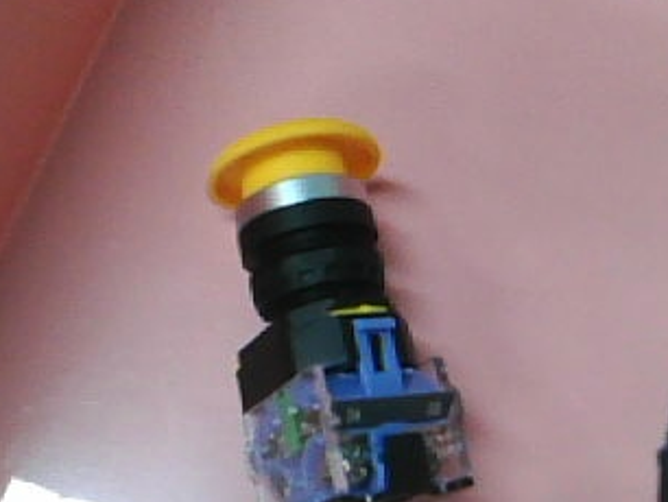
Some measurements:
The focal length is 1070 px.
1. How far does point (511, 380) lie from the point of view of this shot (cm)? Round it.
about 25 cm
2. what is distance of point (363, 62) to the camera
(Unit: cm) Round it.
about 27 cm
3. i need the depth for point (607, 441)
(Unit: cm) Round it.
about 24 cm
4. From the camera, how far is point (306, 99) (cm)? Round it.
about 26 cm
5. need distance point (132, 184) to point (607, 441)
(Unit: cm) Round it.
about 12 cm
6. What's the depth to point (249, 374) (cm)? Round it.
about 22 cm
7. Could you tell me how far apart point (306, 99) and point (341, 180) really are (cm)? Round it.
about 5 cm
8. what is distance of point (132, 184) to the camera
(Unit: cm) Round it.
about 25 cm
